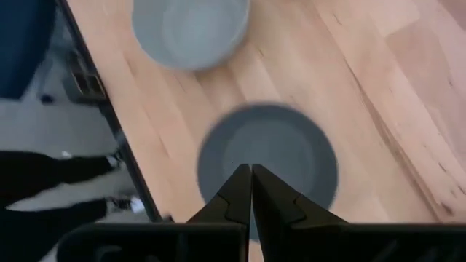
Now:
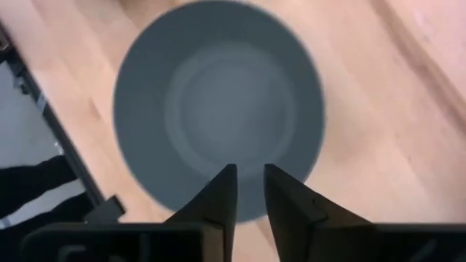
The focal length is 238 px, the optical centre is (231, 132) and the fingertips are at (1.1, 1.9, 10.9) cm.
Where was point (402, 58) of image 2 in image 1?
[385, 145]
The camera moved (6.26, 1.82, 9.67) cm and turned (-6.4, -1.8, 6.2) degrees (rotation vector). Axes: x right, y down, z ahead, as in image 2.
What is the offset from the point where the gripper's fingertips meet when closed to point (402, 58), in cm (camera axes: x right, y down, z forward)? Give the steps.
Same point in image 1: (385, 145)
Lens distortion: small
Without the rotation = (385, 145) rotated by (6.4, 1.8, -6.2) degrees = (396, 101)
Disparity in y = 101 − 58 = 43 px
Pixels from centre = 101 − 132 = -31 px
Depth = (focal length × move down − pixels from centre × move ahead) / disparity = (238 × 1.82 − (-31) × 9.67) / 43 = (433.16 − (-299.77)) / 43 = 732.93 / 43 = 17.0 cm
Right of the camera ≈ 12.4 cm
Down from the camera ≈ -5.4 cm
From the fingertips = (right, down, depth) − fingertips = (12.4, -5.4, 17.0) − (1.1, 1.9, 10.9) = (11.3, -7.3, 6.1) cm
Is that point where the fingertips would close? no
